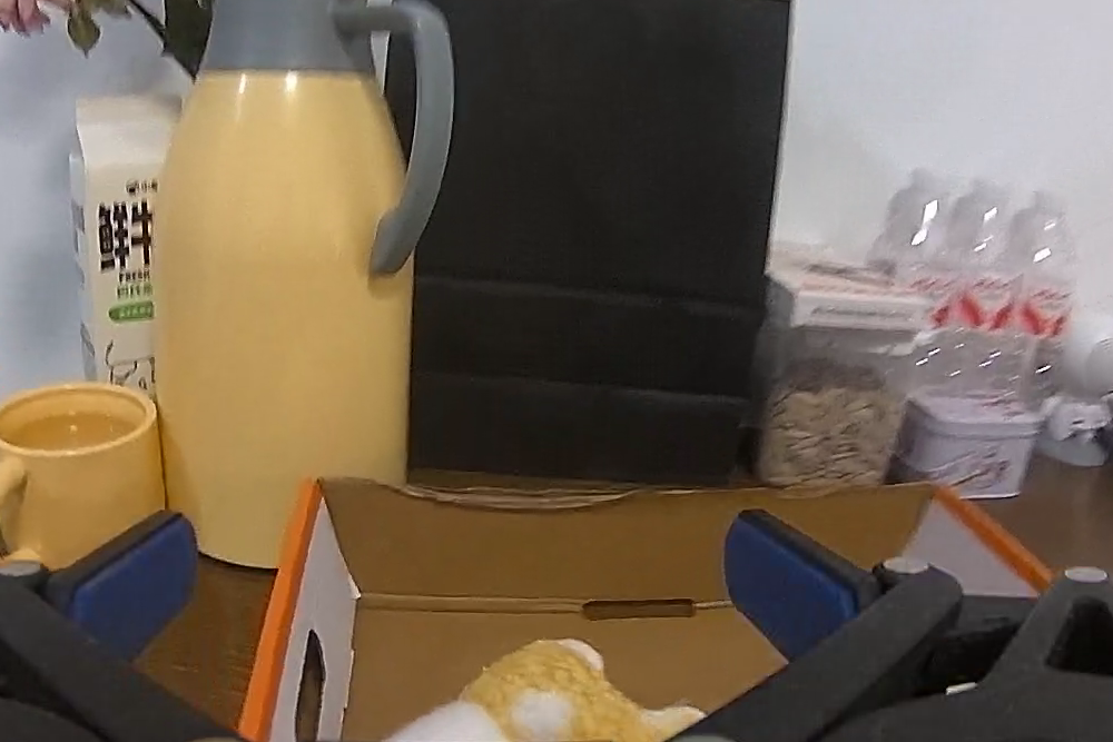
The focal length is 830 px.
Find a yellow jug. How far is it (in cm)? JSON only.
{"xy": [291, 205], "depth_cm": 37.4}
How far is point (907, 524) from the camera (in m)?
0.395
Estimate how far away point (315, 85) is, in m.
0.377
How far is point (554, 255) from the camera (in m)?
0.524
